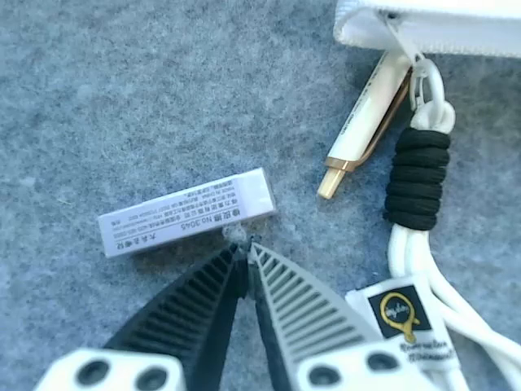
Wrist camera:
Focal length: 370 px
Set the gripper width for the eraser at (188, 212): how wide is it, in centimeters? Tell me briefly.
The eraser at (188, 212) is approximately 1.5 centimeters in width.
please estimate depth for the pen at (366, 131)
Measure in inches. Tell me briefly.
From the viewpoint of this photo, the pen at (366, 131) is 5.0 inches away.
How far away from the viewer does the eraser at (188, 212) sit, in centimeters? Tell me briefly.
The eraser at (188, 212) is at a depth of 12.3 centimeters.
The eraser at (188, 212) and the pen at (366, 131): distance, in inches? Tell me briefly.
The eraser at (188, 212) and the pen at (366, 131) are 2.6 inches apart.
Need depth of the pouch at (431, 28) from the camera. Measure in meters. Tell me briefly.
The z-distance from the camera to the pouch at (431, 28) is 0.108 meters.
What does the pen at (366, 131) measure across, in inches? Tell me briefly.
To fit around the pen at (366, 131), the fingers should spread 0.5 inches.
